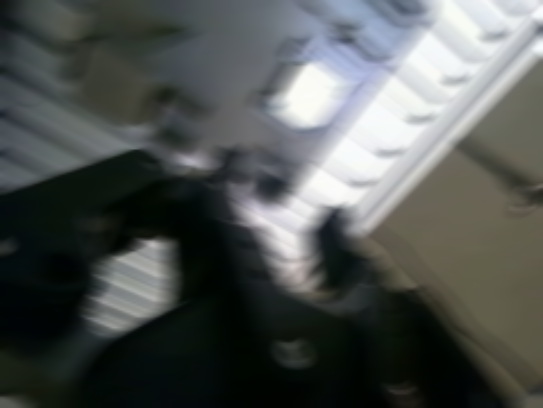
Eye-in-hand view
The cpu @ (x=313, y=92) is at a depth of 26.7 cm.
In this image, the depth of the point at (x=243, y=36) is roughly 25.9 cm.
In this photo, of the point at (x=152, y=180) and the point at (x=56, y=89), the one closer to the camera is the point at (x=152, y=180).
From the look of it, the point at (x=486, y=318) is 160.2 cm from the camera.
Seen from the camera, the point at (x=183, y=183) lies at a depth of 11.0 cm.
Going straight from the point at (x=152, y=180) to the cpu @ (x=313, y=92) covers 19.9 cm.
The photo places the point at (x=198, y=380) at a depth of 5.9 cm.
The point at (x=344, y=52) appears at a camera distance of 26.5 cm.
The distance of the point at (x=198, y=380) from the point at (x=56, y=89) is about 30.9 cm.
